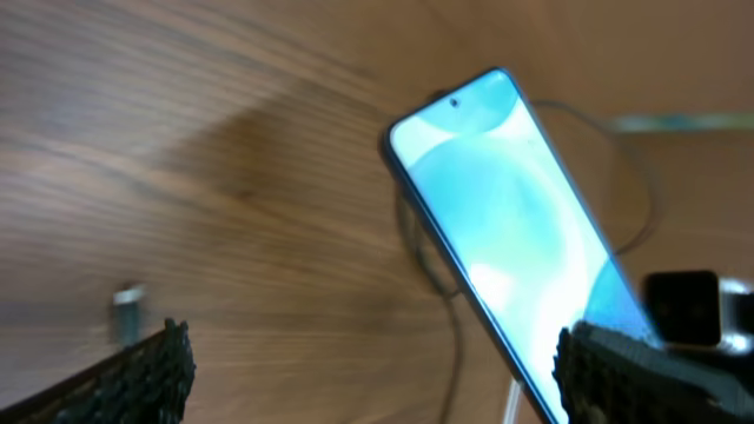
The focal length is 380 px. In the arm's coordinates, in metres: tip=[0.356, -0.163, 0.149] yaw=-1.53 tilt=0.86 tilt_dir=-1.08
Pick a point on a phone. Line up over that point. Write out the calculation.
Phone: pixel (469, 157)
Going straight down, the gripper lands at: (163, 248)
Offset right in the picture ~ 0.066 m
Offset up in the picture ~ 0.049 m
Picture right, in the arm's axes = (cos(yaw), sin(yaw)) = (cos(-1.53), sin(-1.53)) = (0.041, -0.999)
Picture up, in the arm's axes = (-sin(yaw), cos(yaw)) = (0.999, 0.041)
Move = offset right * picture right + offset up * picture up = 0.066 * (0.041, -0.999) + 0.049 * (0.999, 0.041) = (0.052, -0.064) m
Goal = tip + move = (0.356, -0.163) + (0.052, -0.064) = (0.408, -0.227) m
Distance to move = sqrt(0.052**2 + (-0.064)**2) = 0.082 m
Lined up before the move (within 0.02 m)? 0.082 >= 0.02, so no
